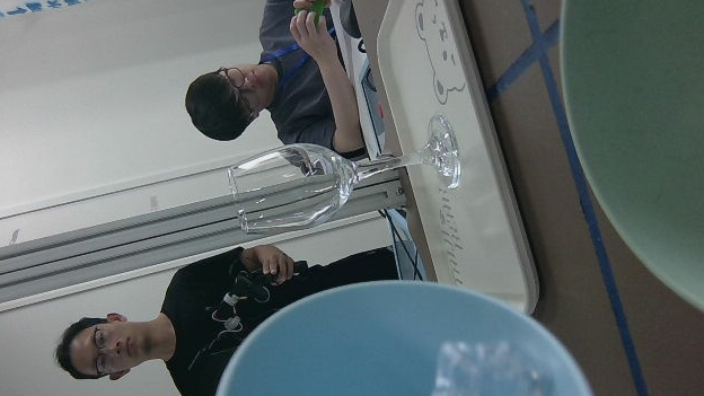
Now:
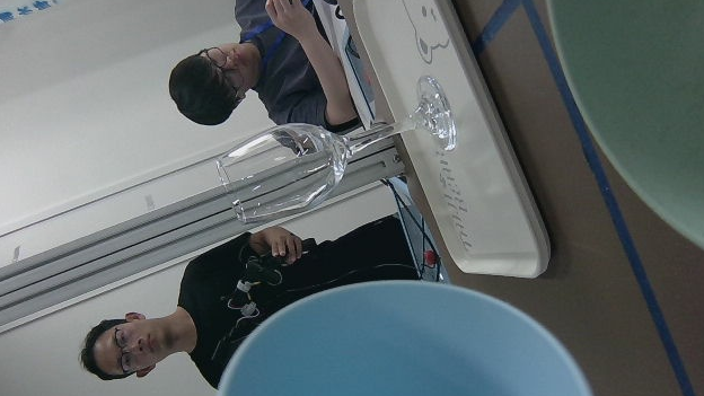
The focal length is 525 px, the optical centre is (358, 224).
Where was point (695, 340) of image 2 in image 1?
[668, 393]
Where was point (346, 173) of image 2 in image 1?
[350, 198]
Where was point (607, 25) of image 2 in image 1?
[613, 87]
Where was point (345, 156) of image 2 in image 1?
[352, 181]
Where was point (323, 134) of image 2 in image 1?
[333, 158]
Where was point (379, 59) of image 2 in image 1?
[395, 94]
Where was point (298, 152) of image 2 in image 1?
[307, 172]
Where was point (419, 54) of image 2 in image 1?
[434, 94]
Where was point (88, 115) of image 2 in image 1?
[99, 113]
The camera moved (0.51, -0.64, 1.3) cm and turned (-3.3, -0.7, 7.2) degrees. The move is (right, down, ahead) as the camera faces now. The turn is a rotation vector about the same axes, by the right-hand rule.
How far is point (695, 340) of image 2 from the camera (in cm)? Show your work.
Match in image 1: (668, 393)
Lens distortion: small
Without the rotation = (668, 393) rotated by (3.3, 0.7, -7.2) degrees = (689, 321)
Shift in y = 321 − 340 = -19 px
Pixels from centre = 321 − 224 = 97 px
Depth = (focal length × move down − pixels from centre × move ahead) / shift = (525 × (-0.64) − 97 × 1.3) / (-19) = (-336 − 126.1) / (-19) = -462.1 / (-19) = 24.3 cm
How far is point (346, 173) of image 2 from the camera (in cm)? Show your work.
Match in image 1: (350, 198)
Lens distortion: small
Without the rotation = (350, 198) rotated by (3.3, 0.7, -7.2) degrees = (351, 168)
Shift in x = 351 − 346 = 5 px, too small to triangulate
Depth ≈ 64.3 cm
